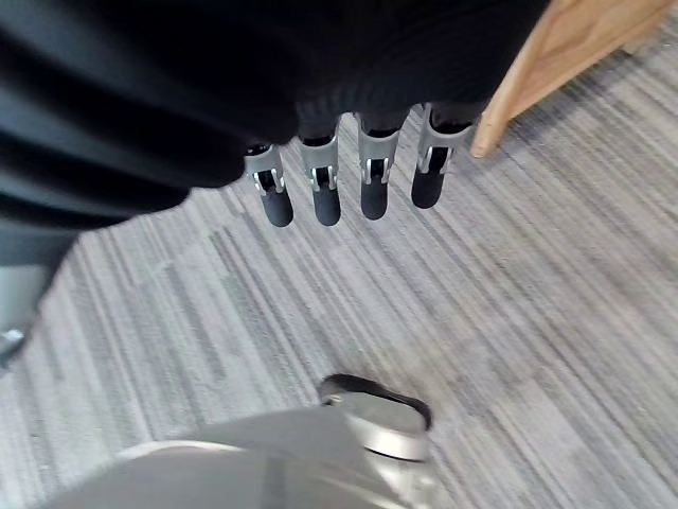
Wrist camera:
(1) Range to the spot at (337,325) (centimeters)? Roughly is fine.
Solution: 57 cm
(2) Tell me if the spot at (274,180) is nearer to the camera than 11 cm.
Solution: nope
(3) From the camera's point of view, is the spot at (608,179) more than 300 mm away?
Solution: yep
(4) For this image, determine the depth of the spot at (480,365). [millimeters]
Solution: 514 mm
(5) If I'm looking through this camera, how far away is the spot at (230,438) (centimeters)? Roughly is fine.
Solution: 23 cm
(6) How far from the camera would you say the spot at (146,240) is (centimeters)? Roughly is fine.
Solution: 67 cm
